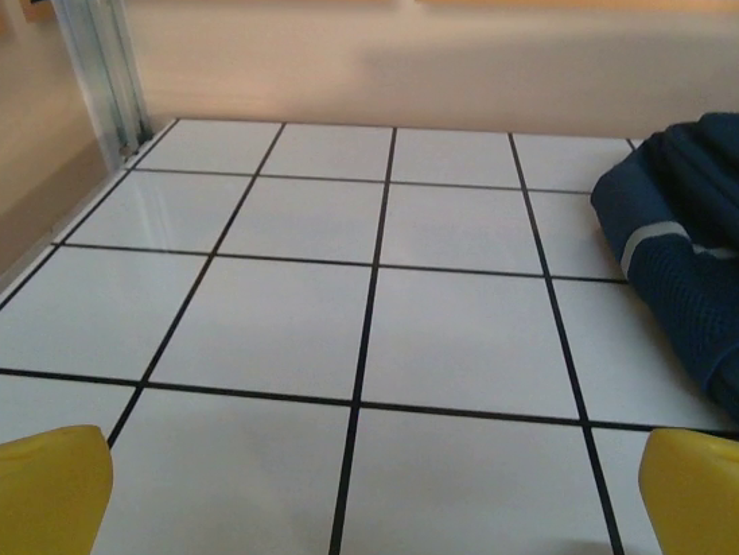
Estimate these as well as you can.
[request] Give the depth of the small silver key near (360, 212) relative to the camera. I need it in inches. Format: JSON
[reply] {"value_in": null}
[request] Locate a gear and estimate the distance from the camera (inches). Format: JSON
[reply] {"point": null, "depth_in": null}
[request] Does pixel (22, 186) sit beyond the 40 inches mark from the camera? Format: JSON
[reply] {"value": false}
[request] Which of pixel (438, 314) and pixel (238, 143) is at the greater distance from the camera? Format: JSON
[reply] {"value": "pixel (238, 143)"}
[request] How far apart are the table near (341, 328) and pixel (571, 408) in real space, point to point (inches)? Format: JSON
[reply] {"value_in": 4.5}
